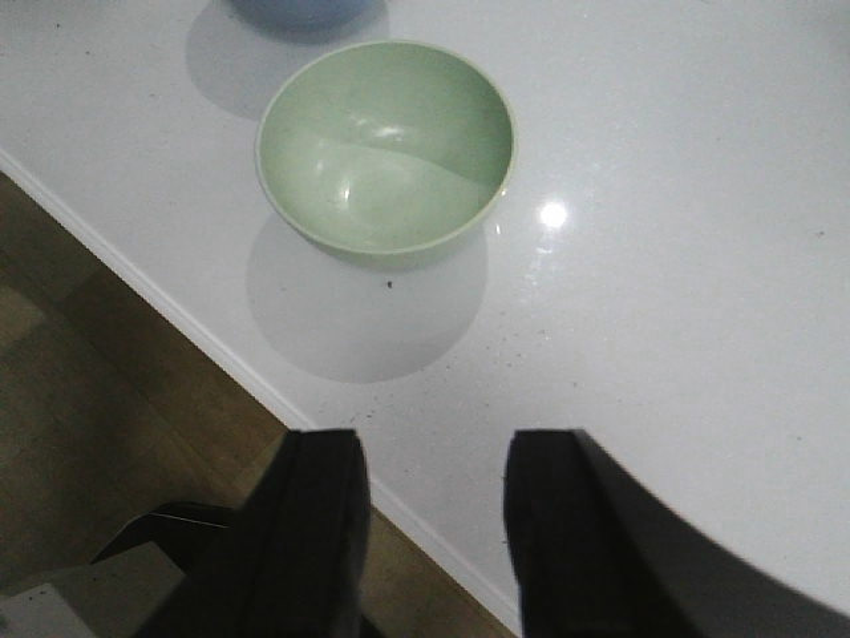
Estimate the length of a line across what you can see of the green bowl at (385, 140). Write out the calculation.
Physical size ≈ 13.0 cm
Opposite edges: (256, 148), (511, 148)
Size in the image = 511 - 256 = 255 px
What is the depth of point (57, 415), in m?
1.102
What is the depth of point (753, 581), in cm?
7.2
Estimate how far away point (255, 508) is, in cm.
9.0
